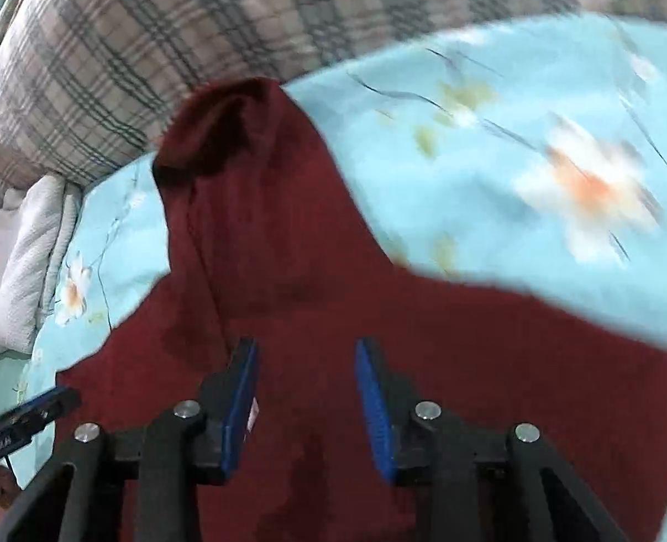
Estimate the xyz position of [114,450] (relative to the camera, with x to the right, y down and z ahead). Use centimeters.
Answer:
(-5.1, 4.4, 6.0)

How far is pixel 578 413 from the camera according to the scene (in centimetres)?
11.5

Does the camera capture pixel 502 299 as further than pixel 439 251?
No

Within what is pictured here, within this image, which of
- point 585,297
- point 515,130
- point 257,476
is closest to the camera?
point 585,297

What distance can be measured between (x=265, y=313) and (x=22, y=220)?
0.57 metres

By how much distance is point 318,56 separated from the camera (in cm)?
29.0

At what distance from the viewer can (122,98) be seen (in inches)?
12.87

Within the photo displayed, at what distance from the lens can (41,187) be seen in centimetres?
42.3

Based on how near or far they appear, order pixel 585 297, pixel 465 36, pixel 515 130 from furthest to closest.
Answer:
pixel 465 36 > pixel 515 130 > pixel 585 297

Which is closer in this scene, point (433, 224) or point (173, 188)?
point (433, 224)

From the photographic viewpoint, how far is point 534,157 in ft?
0.64

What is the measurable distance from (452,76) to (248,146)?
0.19 meters

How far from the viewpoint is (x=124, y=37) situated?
0.26m

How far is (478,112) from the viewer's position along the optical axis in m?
0.23

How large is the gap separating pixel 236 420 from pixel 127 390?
22.9 cm

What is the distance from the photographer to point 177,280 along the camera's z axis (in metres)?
0.26

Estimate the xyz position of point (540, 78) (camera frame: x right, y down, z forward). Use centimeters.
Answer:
(17.4, -15.4, 20.9)

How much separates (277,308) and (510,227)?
16.2 cm

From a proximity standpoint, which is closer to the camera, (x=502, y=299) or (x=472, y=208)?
(x=502, y=299)

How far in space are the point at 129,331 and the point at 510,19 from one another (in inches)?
18.41

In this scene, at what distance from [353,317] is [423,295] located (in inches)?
1.71

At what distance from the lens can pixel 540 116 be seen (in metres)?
0.20

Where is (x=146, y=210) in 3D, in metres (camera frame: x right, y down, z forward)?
(-0.227, -0.073, 0.366)
